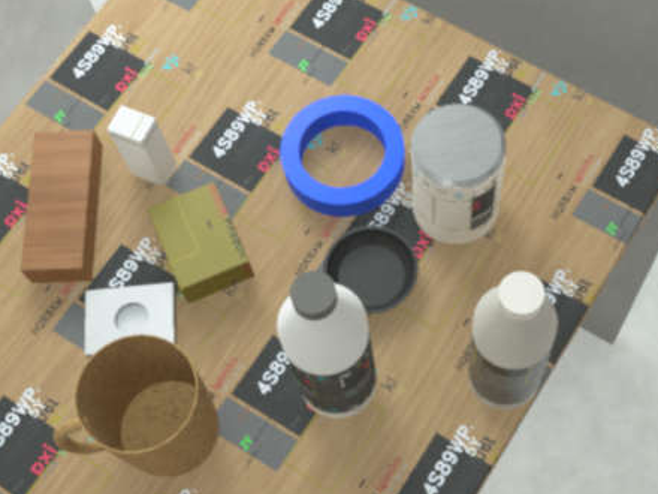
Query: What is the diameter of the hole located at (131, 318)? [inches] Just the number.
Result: 1
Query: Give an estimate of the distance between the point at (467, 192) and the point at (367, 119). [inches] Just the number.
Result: 6
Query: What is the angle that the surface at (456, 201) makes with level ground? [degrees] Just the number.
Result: 90
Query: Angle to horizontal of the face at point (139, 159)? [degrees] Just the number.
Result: 90
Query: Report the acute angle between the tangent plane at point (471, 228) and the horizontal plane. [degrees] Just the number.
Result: 90
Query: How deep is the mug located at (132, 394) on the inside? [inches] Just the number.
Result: 4
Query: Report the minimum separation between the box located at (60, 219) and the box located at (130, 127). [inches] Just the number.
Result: 1
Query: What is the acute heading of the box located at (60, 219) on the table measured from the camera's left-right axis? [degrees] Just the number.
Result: 90
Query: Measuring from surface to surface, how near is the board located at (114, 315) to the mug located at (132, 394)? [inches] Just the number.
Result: 1
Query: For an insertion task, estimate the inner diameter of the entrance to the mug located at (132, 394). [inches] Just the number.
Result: 3
